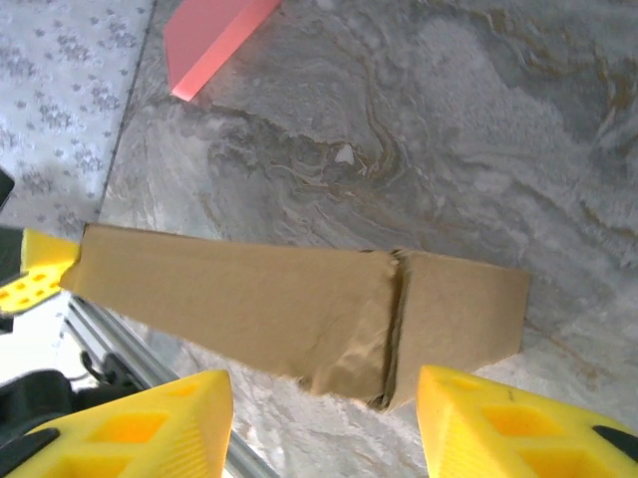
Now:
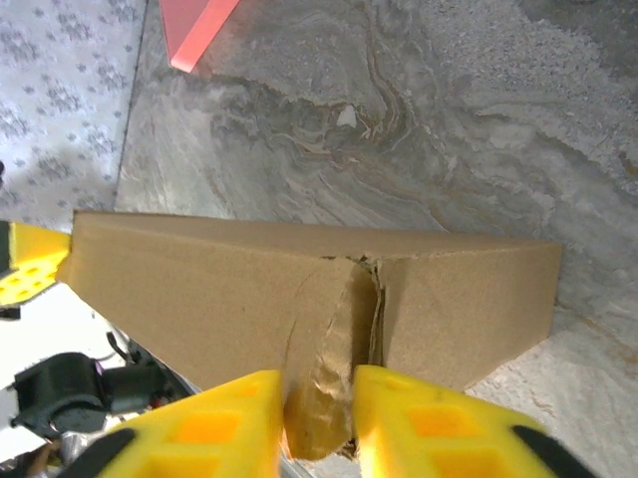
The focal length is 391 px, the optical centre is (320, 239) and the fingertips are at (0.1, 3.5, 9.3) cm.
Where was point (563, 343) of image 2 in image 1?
[536, 361]
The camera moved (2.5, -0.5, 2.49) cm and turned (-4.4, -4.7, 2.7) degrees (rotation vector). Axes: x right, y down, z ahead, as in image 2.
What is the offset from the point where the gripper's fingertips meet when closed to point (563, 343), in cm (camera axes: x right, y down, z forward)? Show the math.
Match in image 1: (536, 361)
Lens distortion: small
Without the rotation = (536, 361) rotated by (4.4, 4.7, -2.7) degrees = (580, 323)
Disparity in y = 323 - 343 = -20 px
Pixels from centre = 323 - 239 = 84 px
Depth = (focal length · move down - pixels from centre · move ahead) / disparity = (391 · (-0.5) - 84 · 2.49) / (-20) = (-195.5 - 209.16) / (-20) = -404.66 / (-20) = 20.2 cm
Right of the camera = (x - centre x) · depth / focal length = (563 - 320) · 20.2 / 391 = 12.6 cm
Down from the camera = (y - centre y) · depth / focal length = (343 - 239) · 20.2 / 391 = 5.4 cm
Offset = (right, down, depth) - fingertips = (12.6, 5.4, 20.2) - (0.1, 3.5, 9.3) = (12.5, 1.9, 10.9) cm
Would the fingertips close on that exact spot? no
